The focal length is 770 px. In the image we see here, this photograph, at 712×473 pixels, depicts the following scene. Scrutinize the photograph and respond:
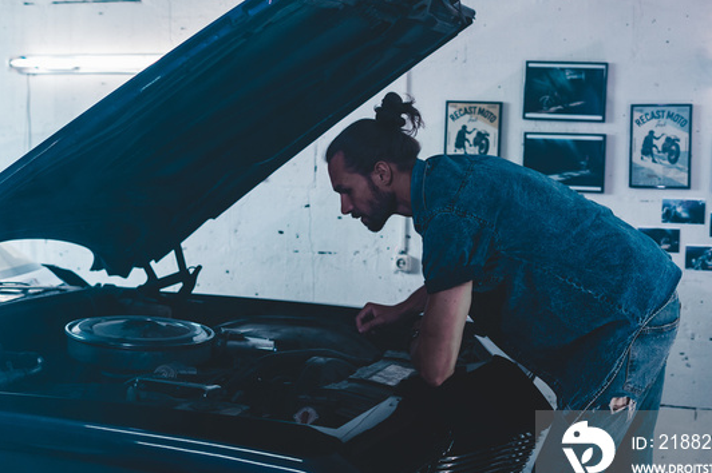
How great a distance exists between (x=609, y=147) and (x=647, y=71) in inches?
14.5

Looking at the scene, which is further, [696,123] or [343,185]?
[696,123]

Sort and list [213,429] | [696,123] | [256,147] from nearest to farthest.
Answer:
[213,429] < [256,147] < [696,123]

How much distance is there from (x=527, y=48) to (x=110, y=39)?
211cm

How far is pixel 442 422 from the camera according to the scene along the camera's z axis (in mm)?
1685

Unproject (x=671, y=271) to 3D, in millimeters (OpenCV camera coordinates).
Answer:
(693, 79, 1734)

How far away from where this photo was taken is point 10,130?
4157mm

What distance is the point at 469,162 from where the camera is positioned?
1690 mm

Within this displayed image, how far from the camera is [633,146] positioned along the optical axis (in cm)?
356

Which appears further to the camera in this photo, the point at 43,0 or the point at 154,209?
the point at 43,0

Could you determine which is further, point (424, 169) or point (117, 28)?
point (117, 28)

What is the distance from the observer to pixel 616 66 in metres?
3.56

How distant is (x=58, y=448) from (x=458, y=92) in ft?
8.81

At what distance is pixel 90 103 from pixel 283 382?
258 cm

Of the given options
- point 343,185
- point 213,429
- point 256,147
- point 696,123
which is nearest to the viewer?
point 213,429

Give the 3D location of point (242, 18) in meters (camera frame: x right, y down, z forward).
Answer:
(-0.22, -0.43, 1.51)

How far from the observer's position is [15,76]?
4129mm

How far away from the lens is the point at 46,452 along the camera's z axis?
1.46 meters

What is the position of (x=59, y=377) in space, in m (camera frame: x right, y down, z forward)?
(-0.80, 0.38, 2.06)

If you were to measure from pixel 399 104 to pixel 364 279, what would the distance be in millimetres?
2091

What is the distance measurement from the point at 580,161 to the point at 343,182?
2.13 m

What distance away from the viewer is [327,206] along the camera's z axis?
3.81 m

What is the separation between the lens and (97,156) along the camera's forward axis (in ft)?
5.99
